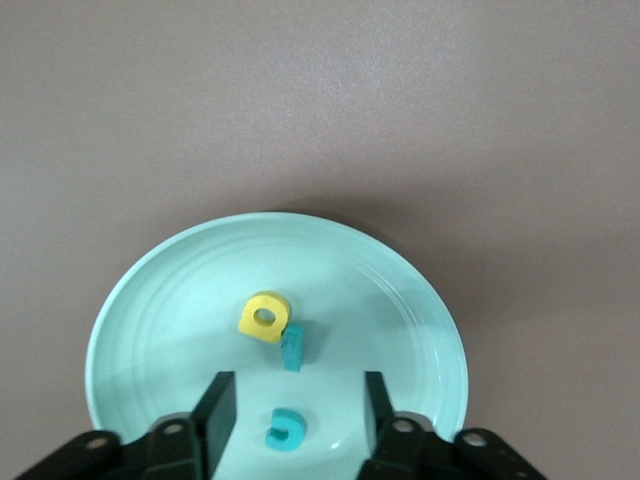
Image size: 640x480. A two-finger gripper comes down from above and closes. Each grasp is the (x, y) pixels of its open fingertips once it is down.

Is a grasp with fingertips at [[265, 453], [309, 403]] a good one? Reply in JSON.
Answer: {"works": false, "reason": "slips"}

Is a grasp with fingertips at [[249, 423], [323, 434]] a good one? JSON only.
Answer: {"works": true}

